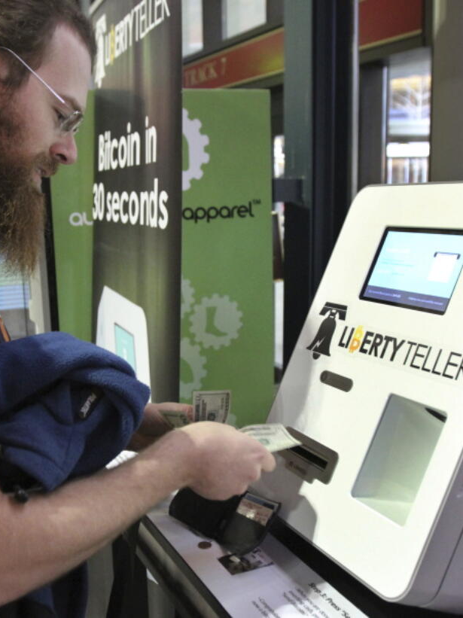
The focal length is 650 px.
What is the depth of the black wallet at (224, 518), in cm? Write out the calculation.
Endpoints: (176, 493), (266, 535)
Real span ≈ 15.7 cm
Span in the image = √((266 - 176)² + (535 - 493)²) = 99 px
Distance from the camera = focal length · real span / span in the image = 650 · 15.7 / 99 = 103.1 cm
